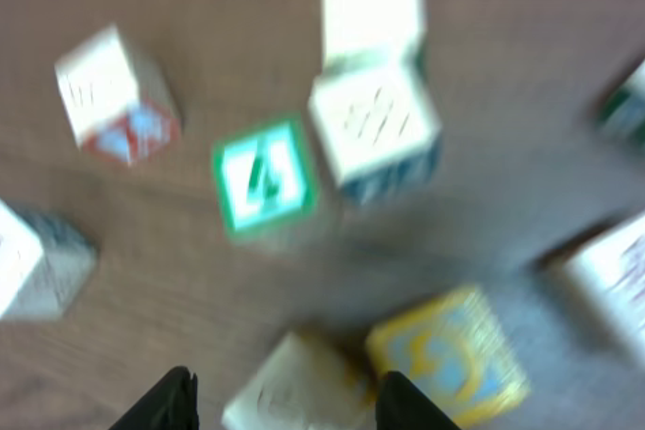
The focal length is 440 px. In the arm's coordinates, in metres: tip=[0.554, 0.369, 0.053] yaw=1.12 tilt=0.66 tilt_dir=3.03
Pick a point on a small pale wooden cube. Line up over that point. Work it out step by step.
Small pale wooden cube: at (295, 411)
Spot straight below the gripper: (318, 378)
Gap right in the picture ≈ -0.005 m
Gap up in the picture ≈ -0.009 m
Picture right, in the arm's axes = (cos(yaw), sin(yaw)) = (cos(1.12), sin(1.12)) = (0.436, 0.900)
Picture up, in the arm's axes = (-sin(yaw), cos(yaw)) = (-0.900, 0.436)
Move = gap right × picture right + gap up × picture up = -0.005 × (0.436, 0.900) + (-0.009) × (-0.900, 0.436) = (0.006, -0.008) m
Target = tip + move = (0.554, 0.369) + (0.006, -0.008) = (0.560, 0.361) m
Length of the move = √(0.006² + (-0.008)²) = 0.010 m
Lined up before moving (within 0.02 m)? 0.010 < 0.02, so yes
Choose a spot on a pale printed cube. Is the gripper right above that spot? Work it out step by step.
Pale printed cube: at (372, 108)
Spot straight below the gripper: (318, 378)
Gap right in the picture ≈ 0.016 m
Gap up in the picture ≈ 0.074 m
Picture right, in the arm's axes = (cos(yaw), sin(yaw)) = (cos(1.12), sin(1.12)) = (0.436, 0.900)
Picture up, in the arm's axes = (-sin(yaw), cos(yaw)) = (-0.900, 0.436)
Move = gap right × picture right + gap up × picture up = 0.016 × (0.436, 0.900) + 0.074 × (-0.900, 0.436) = (-0.060, 0.047) m
Target = tip + move = (0.554, 0.369) + (-0.060, 0.047) = (0.494, 0.416) m
Length of the move = √((-0.060)² + 0.047²) = 0.076 m
Lined up (within 0.02 m)? 0.076 ≥ 0.02, so no
